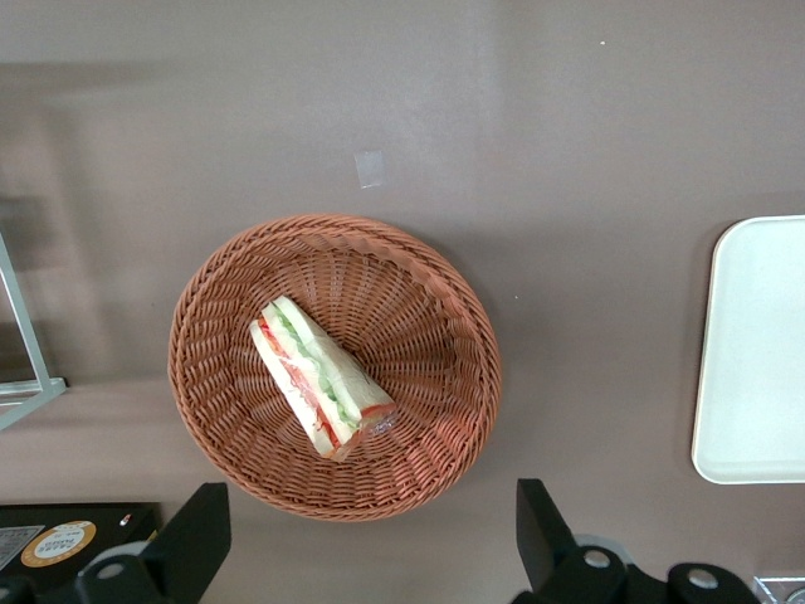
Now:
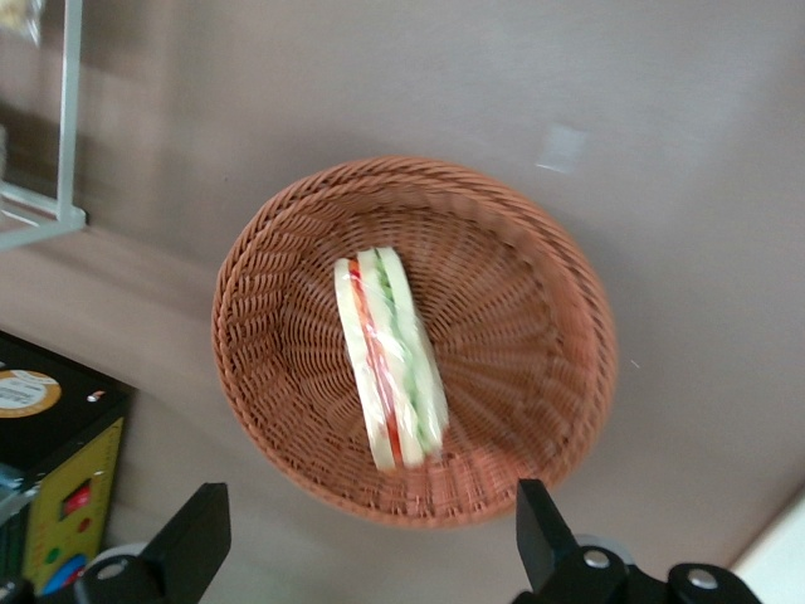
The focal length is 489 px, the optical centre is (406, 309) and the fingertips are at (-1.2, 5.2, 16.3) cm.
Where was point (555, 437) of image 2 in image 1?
[476, 381]
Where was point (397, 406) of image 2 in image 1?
[322, 405]
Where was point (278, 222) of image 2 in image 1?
[191, 314]
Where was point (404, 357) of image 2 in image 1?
[315, 368]
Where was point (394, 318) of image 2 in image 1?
[300, 344]
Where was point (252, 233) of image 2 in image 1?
[177, 332]
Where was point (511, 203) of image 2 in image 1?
[338, 223]
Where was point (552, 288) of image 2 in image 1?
[412, 269]
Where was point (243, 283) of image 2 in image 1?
[190, 373]
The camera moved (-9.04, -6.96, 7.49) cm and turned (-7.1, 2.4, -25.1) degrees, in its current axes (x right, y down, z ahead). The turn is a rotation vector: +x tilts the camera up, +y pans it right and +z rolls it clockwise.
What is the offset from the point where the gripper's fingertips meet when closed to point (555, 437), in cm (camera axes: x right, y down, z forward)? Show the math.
In image 1: (476, 381)
Lens distortion: small
Without the rotation = (476, 381) rotated by (7.1, -2.4, 25.1) degrees = (432, 340)
Parallax in x = 432 − 555 = -123 px
Pixels from centre = 432 − 406 = 26 px
Depth = (focal length × move right − pixels from centre × move ahead) ÷ parallax = (489 × (-9.04) − 26 × 7.49) ÷ (-123) = (-4420.56 − 194.74) ÷ (-123) = -4615.3 ÷ (-123) = 37.5 cm
Right of the camera = (x − centre x) × depth ÷ focal length = (555 − 406) × 37.5 ÷ 489 = 11.4 cm
Down from the camera = (y − centre y) × depth ÷ focal length = (437 − 309) × 37.5 ÷ 489 = 9.8 cm
From the fingertips = (right, down, depth) − fingertips = (11.4, 9.8, 37.5) − (-1.2, 5.2, 16.3) = (12.6, 4.6, 21.2) cm
Is that point where the fingertips would close? no
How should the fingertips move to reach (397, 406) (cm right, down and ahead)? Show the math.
In image 1: (322, 405)
Lens distortion: small
Without the rotation = (322, 405) rotated by (7.1, -2.4, 25.1) degrees = (283, 297)
Parallax in x = 283 − 397 = -114 px
Pixels from centre = 283 − 406 = -123 px
Depth = (focal length × move right − pixels from centre × move ahead) ÷ parallax = (489 × (-9.04) − (-123) × 7.49) ÷ (-114) = (-4420.56 − (-921.27)) ÷ (-114) = -3499.29 ÷ (-114) = 30.7 cm
Right of the camera = (x − centre x) × depth ÷ focal length = (397 − 406) × 30.7 ÷ 489 = -0.6 cm
Down from the camera = (y − centre y) × depth ÷ focal length = (406 − 309) × 30.7 ÷ 489 = 6.1 cm
From the fingertips = (right, down, depth) − fingertips = (-0.6, 6.1, 30.7) − (-1.2, 5.2, 16.3) = (0.6, 0.9, 14.4) cm
Is that point where the fingertips would close? no
